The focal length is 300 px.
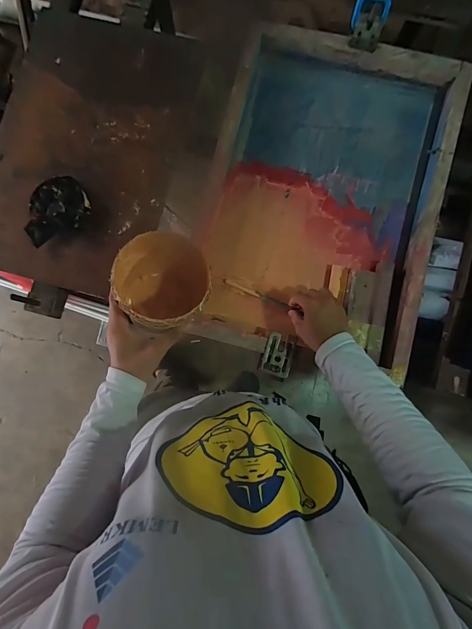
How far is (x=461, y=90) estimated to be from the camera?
25.32 inches

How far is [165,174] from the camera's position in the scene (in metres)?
0.669

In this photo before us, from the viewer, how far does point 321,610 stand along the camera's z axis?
0.558 ft

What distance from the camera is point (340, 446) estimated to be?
126.3cm

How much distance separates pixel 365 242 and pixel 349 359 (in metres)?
0.283

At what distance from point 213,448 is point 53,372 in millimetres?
1493

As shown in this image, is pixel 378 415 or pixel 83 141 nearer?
pixel 378 415

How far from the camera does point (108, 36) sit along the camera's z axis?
725 mm

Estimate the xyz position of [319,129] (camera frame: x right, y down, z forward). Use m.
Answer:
(0.174, -0.385, 0.669)

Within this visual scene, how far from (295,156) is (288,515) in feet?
2.152

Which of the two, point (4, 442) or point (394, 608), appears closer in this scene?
point (394, 608)

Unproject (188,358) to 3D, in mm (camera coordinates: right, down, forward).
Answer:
(-235, 219, 1482)

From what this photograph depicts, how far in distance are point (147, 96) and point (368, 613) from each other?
88.1 centimetres

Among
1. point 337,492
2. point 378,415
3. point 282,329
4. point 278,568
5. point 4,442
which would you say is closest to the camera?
point 278,568

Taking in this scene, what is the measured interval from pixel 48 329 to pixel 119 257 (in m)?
1.374

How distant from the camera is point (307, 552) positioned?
0.203 metres

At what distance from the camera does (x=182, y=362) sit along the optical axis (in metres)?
1.478

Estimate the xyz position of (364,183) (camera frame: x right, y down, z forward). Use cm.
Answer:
(26.2, -26.6, 64.7)

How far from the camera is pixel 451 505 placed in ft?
1.092

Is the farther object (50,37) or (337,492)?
(50,37)

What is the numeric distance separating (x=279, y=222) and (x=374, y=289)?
0.230m

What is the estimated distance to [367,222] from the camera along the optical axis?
0.638 metres

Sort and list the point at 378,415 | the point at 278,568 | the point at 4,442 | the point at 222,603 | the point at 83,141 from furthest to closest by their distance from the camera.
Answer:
the point at 4,442 > the point at 83,141 > the point at 378,415 > the point at 278,568 > the point at 222,603
